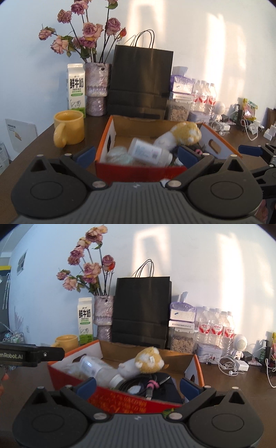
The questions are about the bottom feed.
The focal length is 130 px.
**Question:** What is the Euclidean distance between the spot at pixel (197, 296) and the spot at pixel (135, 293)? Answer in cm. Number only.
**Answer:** 29.4

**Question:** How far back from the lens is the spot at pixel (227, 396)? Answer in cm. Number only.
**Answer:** 6.7

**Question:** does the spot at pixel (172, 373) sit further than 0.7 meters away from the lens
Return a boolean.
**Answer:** false

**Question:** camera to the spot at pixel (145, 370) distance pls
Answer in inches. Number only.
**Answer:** 10.2

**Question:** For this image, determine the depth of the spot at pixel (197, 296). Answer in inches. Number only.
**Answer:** 20.8

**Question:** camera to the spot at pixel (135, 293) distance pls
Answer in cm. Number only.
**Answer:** 52.4

